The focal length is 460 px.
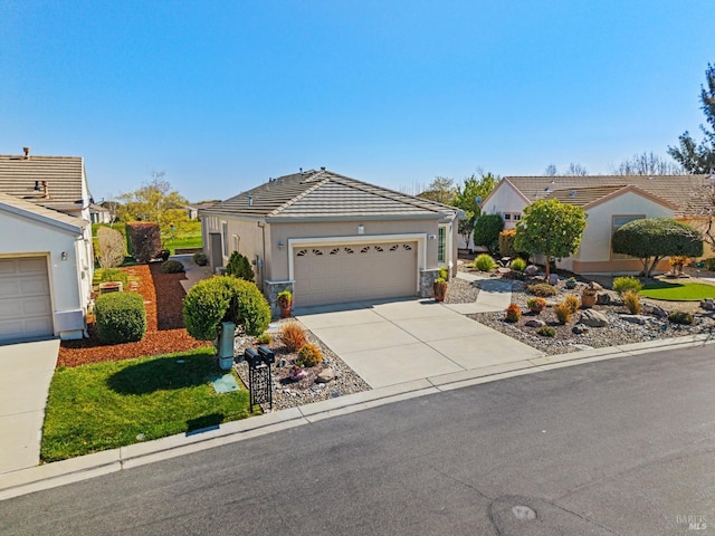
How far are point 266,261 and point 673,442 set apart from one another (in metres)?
11.4

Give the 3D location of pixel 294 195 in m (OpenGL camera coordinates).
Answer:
(-2.20, 2.51, -16.08)

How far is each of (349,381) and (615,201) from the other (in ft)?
61.6

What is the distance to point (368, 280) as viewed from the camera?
53.0ft

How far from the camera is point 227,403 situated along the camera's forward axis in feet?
26.3

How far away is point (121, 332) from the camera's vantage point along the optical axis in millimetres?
11156

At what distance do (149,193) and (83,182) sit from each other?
16015mm

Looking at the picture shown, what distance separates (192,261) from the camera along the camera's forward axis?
2727 cm

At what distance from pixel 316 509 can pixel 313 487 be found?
1.46 ft

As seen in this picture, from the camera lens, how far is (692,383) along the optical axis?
9.11m

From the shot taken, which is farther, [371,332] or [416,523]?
[371,332]

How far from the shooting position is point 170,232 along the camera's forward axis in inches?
1404

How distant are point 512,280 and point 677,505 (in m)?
16.0

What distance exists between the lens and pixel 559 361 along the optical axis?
10492 millimetres

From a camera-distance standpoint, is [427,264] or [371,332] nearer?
[371,332]

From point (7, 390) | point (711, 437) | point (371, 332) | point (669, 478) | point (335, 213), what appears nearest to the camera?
point (669, 478)

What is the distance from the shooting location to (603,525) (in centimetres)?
497

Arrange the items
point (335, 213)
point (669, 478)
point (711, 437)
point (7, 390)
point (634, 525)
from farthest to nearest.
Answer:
point (335, 213) > point (7, 390) > point (711, 437) > point (669, 478) > point (634, 525)

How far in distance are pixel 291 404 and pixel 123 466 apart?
2743 millimetres

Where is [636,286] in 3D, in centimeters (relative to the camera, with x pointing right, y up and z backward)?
(974, -64, -1614)

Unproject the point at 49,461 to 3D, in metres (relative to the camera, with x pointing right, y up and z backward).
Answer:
(-4.23, -2.66, -6.34)

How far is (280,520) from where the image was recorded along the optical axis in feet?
16.7
